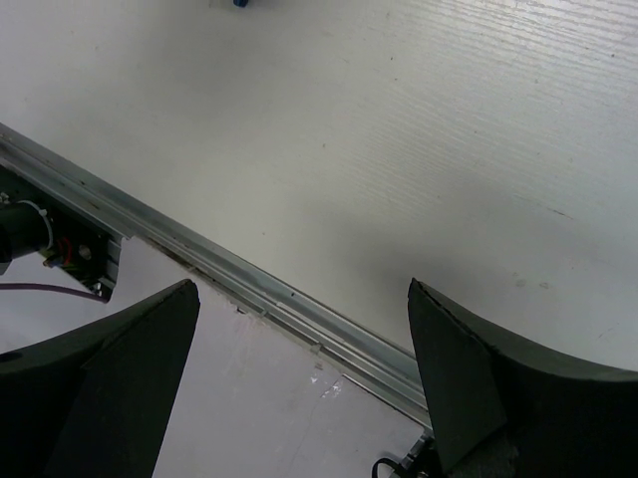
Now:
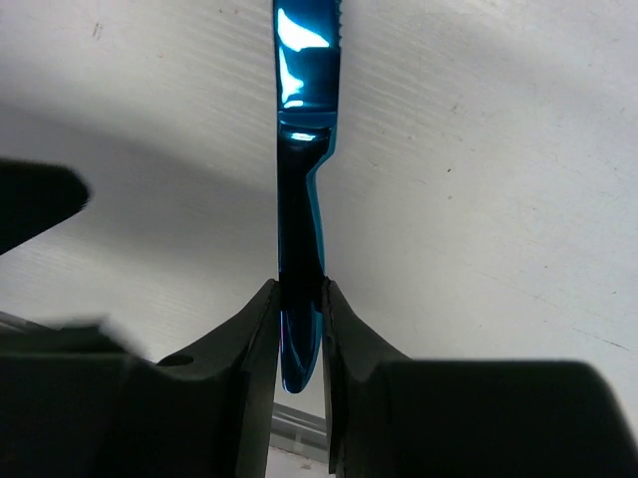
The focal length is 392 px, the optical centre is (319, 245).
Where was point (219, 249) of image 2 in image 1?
[260, 137]
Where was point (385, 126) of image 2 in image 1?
[349, 34]
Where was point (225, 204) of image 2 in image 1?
[264, 101]
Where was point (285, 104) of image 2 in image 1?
out of view
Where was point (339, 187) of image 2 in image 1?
[326, 80]
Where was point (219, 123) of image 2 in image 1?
[262, 47]
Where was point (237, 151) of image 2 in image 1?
[271, 63]
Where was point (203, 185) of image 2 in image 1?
[253, 89]
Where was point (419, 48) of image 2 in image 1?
out of view
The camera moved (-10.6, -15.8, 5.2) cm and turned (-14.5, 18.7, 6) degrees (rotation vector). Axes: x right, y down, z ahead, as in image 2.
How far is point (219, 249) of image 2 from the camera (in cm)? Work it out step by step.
In image 1: (260, 137)
Lens distortion: small
Corrected for the turn = (260, 137) rotated by (14.5, -18.7, -6) degrees = (79, 13)
Parallax in y = 13 − 249 = -236 px
Pixels from centre = 13 − 245 = -232 px
Depth = (focal length × move down − pixels from centre × move ahead) / parallax = (392 × (-15.8) − (-232) × 5.2) / (-236) = (-6193.6 − (-1206.4)) / (-236) = -4987.2 / (-236) = 21.1 cm
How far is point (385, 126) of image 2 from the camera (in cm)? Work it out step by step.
In image 1: (349, 34)
Lens distortion: small
Corrected for the turn = (349, 34) rotated by (14.5, -18.7, -6) degrees = (176, -127)
Parallax in y = -127 − 126 = -253 px
Pixels from centre = -127 − 245 = -372 px
Depth = (focal length × move down − pixels from centre × move ahead) / parallax = (392 × (-15.8) − (-372) × 5.2) / (-253) = (-6193.6 − (-1934.4)) / (-253) = -4259.2 / (-253) = 16.8 cm
